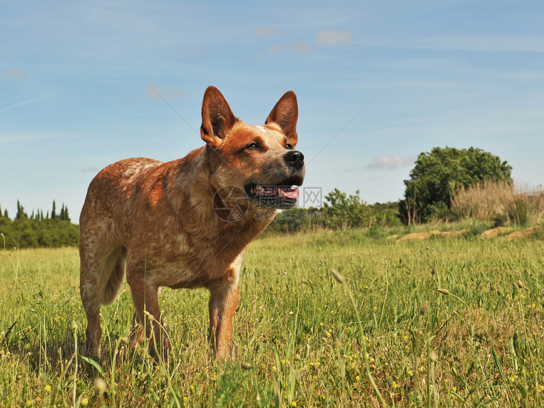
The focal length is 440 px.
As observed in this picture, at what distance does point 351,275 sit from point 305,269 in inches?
43.8

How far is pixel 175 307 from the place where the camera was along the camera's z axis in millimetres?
4589

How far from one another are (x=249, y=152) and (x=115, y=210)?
1.57m

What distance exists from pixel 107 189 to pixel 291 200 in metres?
2.10

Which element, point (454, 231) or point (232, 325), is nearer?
point (232, 325)

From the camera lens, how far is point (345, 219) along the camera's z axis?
21.1 metres

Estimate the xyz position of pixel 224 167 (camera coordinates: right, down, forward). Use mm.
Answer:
(-382, -294, 3522)

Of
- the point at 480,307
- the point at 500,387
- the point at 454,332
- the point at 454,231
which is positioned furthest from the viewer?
the point at 454,231

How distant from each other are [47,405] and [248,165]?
6.91 feet

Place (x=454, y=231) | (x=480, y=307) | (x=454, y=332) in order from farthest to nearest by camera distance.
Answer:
(x=454, y=231) → (x=480, y=307) → (x=454, y=332)

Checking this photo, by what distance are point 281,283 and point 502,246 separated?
18.5ft

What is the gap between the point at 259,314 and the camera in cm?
400

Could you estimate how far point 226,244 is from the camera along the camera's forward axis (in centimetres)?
356

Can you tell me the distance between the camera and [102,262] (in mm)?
4380

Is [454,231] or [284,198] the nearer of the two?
[284,198]

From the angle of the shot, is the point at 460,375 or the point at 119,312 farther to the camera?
the point at 119,312

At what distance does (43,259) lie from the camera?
11.3 m

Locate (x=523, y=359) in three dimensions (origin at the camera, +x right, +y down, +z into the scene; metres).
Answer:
(1.63, 1.00, 2.87)

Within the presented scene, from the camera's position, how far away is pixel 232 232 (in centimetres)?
359

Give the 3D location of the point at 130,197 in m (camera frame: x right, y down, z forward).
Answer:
(-1.30, -0.06, 4.05)

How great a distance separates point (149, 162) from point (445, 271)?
3.78 m

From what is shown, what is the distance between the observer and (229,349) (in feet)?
11.3

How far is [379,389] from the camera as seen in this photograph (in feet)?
8.67
